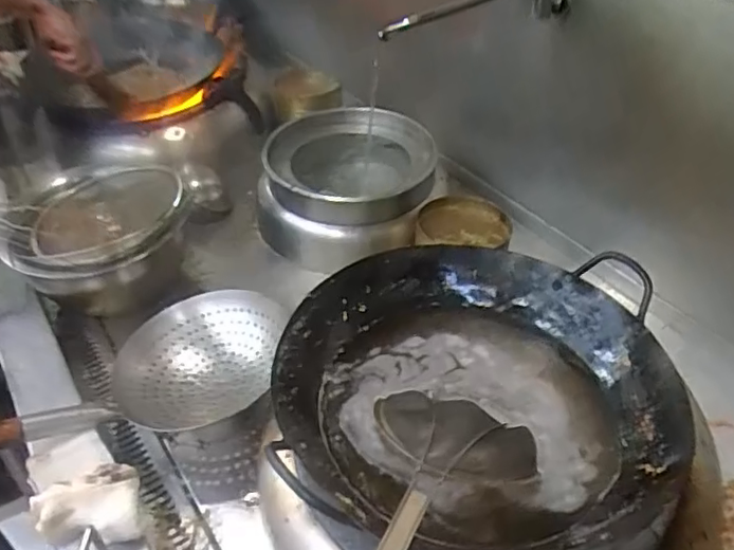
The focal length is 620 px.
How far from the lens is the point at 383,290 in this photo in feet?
2.737

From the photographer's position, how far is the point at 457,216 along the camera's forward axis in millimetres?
1104

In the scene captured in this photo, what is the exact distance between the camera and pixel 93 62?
3.930ft

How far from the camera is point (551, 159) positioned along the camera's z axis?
1244 millimetres

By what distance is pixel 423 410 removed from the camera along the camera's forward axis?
2.265 ft

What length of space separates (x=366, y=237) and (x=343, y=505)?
602 mm

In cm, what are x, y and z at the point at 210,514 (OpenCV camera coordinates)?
(-19.6, 30.1, 78.5)

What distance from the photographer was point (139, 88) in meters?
1.624

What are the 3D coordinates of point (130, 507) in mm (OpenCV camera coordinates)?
(-254, 250, 672)

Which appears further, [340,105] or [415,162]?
[340,105]

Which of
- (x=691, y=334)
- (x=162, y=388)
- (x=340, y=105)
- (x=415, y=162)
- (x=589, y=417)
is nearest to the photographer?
(x=589, y=417)

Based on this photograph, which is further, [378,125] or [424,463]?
[378,125]

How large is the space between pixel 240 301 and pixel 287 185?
0.238 m

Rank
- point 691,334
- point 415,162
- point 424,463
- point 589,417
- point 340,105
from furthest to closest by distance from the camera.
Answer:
1. point 340,105
2. point 415,162
3. point 691,334
4. point 589,417
5. point 424,463

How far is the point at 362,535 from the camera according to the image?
2.050 ft

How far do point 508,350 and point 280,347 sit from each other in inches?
11.58

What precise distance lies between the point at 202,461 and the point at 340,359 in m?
0.247

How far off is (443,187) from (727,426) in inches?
23.64

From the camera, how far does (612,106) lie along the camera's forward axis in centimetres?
109.3

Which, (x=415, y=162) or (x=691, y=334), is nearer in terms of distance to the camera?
(x=691, y=334)

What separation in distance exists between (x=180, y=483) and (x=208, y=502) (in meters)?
0.050

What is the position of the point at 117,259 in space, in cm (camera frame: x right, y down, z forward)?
(-37.0, -2.3, 92.7)

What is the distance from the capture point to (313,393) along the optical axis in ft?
2.352
